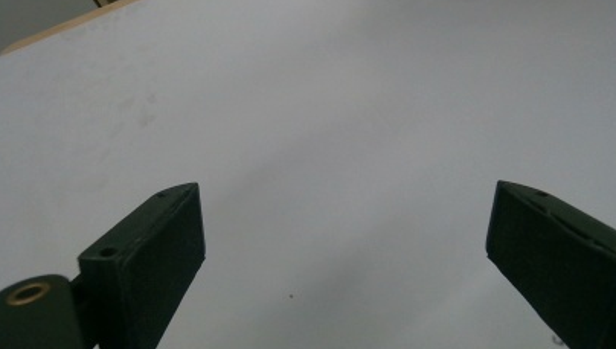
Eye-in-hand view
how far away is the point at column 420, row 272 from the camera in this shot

It's 15.0 cm away.

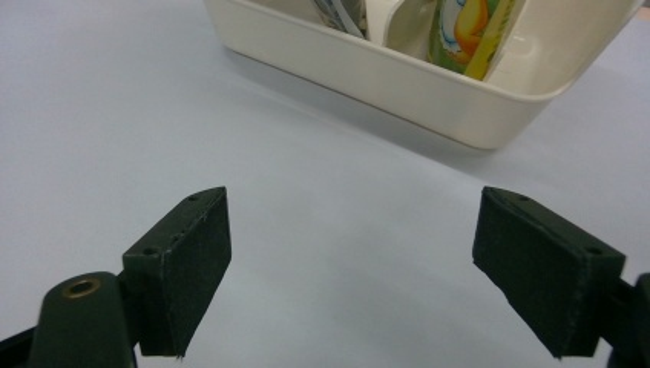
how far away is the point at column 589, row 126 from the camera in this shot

It's 20.9 cm away.

